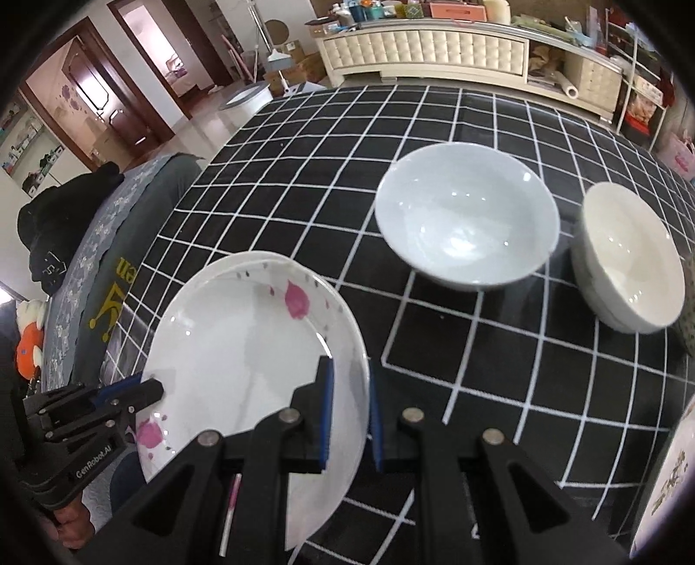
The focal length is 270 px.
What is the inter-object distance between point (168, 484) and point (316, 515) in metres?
0.081

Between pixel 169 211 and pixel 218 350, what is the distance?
53.1 cm

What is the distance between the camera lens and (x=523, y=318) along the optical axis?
153 mm

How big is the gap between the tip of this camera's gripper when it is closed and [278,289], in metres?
0.062

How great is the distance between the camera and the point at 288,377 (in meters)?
0.146

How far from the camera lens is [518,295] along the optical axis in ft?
0.525

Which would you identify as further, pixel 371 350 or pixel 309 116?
pixel 309 116

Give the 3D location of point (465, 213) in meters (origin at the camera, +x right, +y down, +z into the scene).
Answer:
(0.084, -0.058, 0.173)

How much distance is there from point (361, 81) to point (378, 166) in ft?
5.013

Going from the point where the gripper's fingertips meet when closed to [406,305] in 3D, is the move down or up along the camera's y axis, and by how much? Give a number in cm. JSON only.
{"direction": "up", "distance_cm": 2.9}

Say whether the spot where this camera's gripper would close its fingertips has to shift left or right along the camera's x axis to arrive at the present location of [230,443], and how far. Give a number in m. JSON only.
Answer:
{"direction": "left", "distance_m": 0.037}

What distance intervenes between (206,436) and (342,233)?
18.5cm

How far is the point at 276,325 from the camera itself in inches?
6.00

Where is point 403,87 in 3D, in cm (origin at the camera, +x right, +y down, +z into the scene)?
(8.5, -32.1, 31.4)

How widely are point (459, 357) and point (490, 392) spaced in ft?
0.101

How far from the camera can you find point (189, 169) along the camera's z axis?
53.3cm

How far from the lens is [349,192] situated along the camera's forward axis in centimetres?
23.7

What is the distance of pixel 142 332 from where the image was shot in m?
0.243

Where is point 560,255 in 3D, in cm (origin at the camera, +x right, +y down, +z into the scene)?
(16.7, -3.1, 16.0)

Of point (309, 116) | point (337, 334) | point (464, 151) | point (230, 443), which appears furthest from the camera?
point (309, 116)

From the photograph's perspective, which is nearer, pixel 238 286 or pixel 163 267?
pixel 238 286

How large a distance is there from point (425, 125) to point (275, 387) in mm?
306

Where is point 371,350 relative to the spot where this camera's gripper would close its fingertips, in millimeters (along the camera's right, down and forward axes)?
(13, 0, 44)

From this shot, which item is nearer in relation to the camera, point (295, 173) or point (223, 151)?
point (295, 173)

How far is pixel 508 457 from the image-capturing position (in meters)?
0.054

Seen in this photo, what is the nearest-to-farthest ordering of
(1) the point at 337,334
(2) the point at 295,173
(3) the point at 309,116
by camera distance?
(1) the point at 337,334
(2) the point at 295,173
(3) the point at 309,116

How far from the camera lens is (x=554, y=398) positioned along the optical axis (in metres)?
0.125
